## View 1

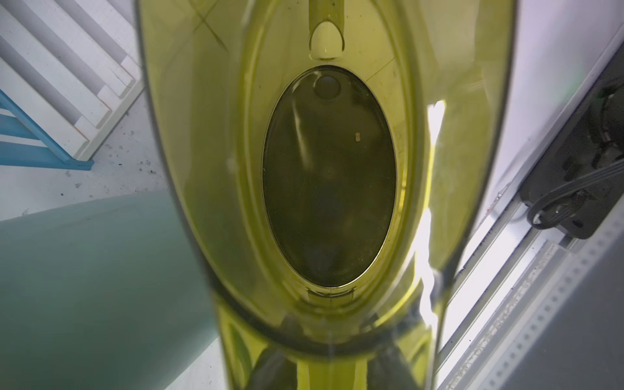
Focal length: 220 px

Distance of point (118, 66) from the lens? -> Approximately 18.1 cm.
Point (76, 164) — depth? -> Approximately 18.9 cm.
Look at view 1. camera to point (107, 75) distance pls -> Approximately 18.1 cm.
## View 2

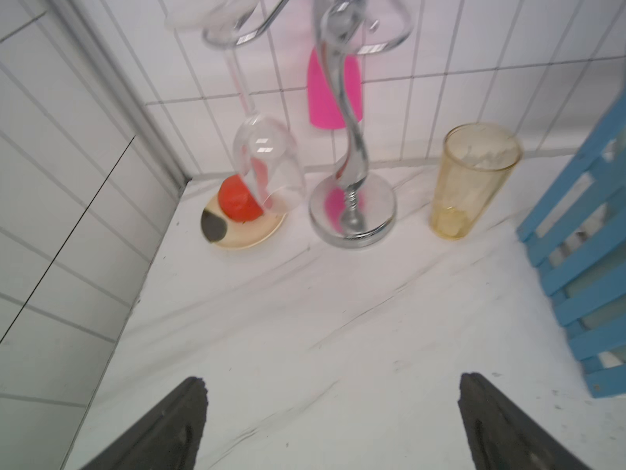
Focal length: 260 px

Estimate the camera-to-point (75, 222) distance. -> Approximately 37.4 cm.
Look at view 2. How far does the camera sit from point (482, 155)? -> Approximately 33.3 cm.
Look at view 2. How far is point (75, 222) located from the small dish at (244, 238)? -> Approximately 23.2 cm.
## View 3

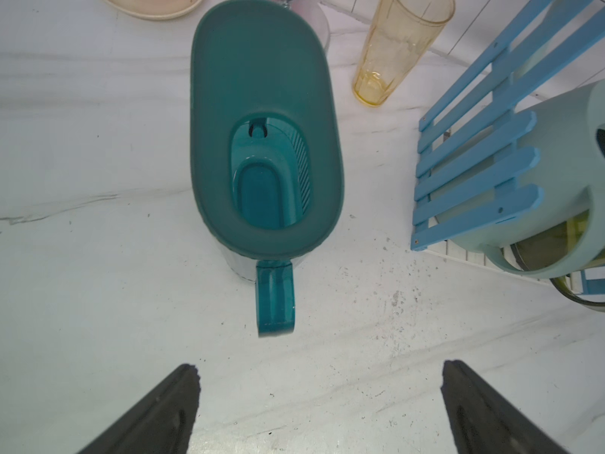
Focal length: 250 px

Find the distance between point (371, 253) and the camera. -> Approximately 33.6 cm.
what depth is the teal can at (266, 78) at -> Approximately 15.5 cm.
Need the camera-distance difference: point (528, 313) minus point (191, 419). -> Approximately 27.9 cm.
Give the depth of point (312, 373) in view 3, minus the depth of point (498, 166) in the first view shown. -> 8.7 cm.
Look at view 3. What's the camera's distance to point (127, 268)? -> Approximately 27.0 cm.
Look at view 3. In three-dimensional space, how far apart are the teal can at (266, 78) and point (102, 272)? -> Approximately 25.1 cm.
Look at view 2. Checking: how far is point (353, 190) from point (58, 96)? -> Approximately 41.8 cm.
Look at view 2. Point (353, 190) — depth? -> Approximately 38.1 cm.
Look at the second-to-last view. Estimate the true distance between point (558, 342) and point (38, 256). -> Approximately 63.8 cm.
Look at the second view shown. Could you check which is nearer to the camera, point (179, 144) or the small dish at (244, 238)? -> The small dish at (244, 238).
